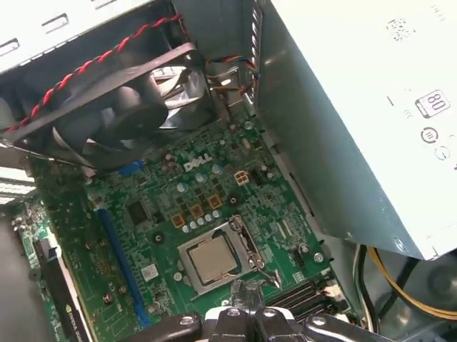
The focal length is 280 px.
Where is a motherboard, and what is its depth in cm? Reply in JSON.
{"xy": [158, 234], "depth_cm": 25.3}
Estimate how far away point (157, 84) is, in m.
0.161
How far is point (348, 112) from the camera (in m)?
0.114
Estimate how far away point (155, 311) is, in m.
0.243
